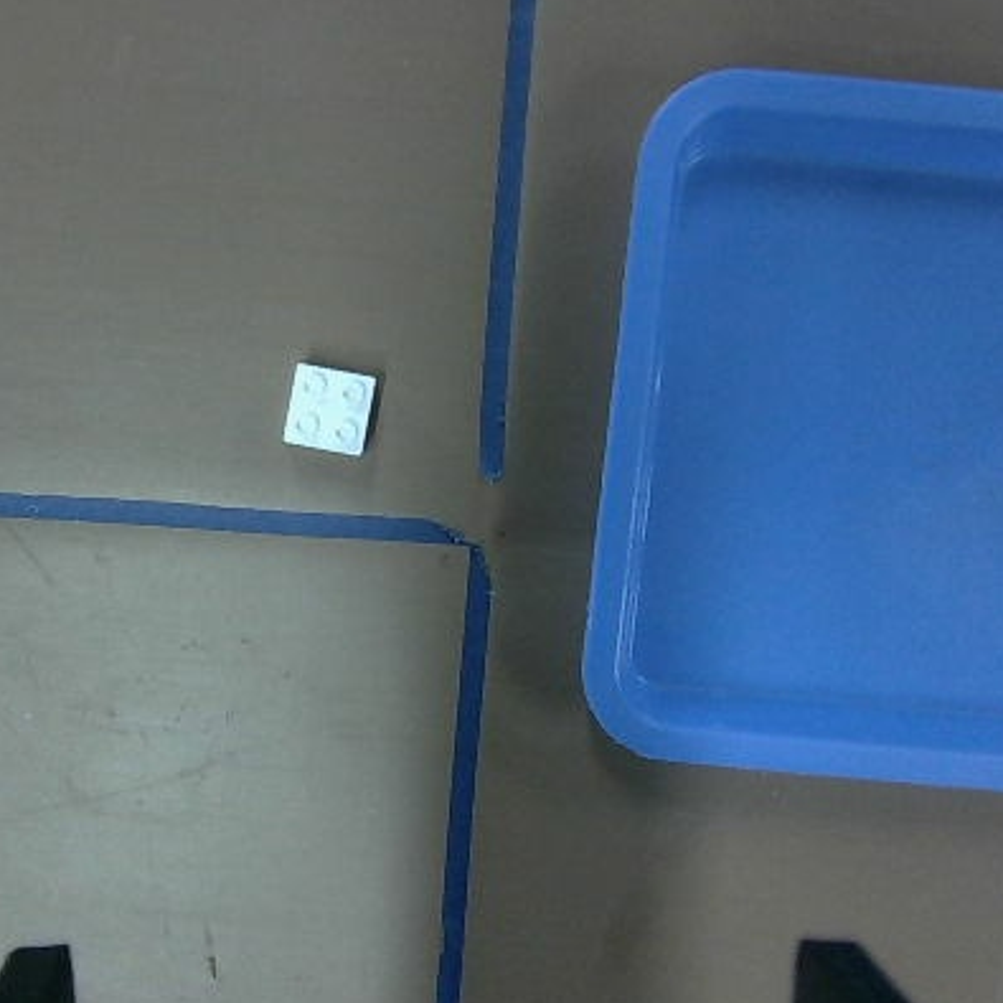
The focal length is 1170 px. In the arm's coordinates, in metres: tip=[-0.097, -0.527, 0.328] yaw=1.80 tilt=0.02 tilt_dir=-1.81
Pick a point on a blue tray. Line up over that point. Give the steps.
Blue tray: pixel (877, 567)
Going straight down, the gripper lands at: (394, 593)
Offset right in the picture ≈ 0.200 m
Offset up in the picture ≈ 0.010 m
Picture right, in the arm's axes = (cos(yaw), sin(yaw)) = (cos(1.80), sin(1.80)) = (-0.227, 0.974)
Picture up, in the arm's axes = (-sin(yaw), cos(yaw)) = (-0.974, -0.227)
Move = offset right × picture right + offset up × picture up = 0.200 × (-0.227, 0.974) + 0.010 × (-0.974, -0.227) = (-0.055, 0.193) m
Goal = tip + move = (-0.097, -0.527) + (-0.055, 0.193) = (-0.152, -0.334) m
Length of the move = √((-0.055)² + 0.193²) = 0.201 m
Lined up already (within 0.02 m)? 0.201 ≥ 0.02, so no
